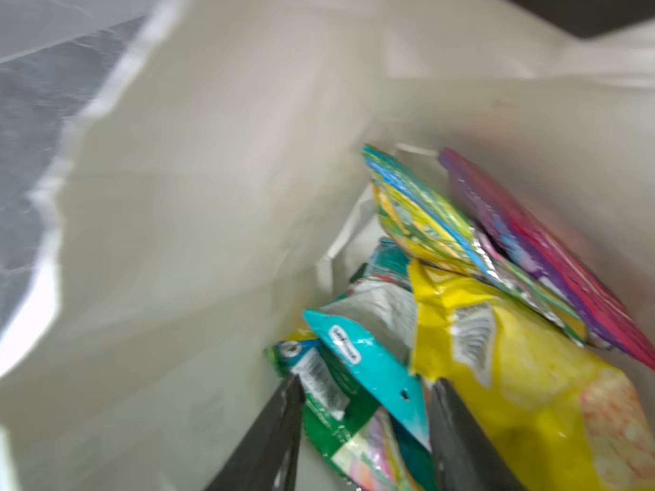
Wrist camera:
Q1. To list the green packet at (349, 430) after the yellow packet at (553, 405) when naming things across the image from one edge to the other, which edge, right or left, do you begin at?
A1. right

Q2. If the green packet at (349, 430) is tapped gently on its left side as the camera sees it, so it shifts a bit, are the yellow packet at (553, 405) and the green packet at (349, 430) closer together or further apart afterwards?
A2. closer together

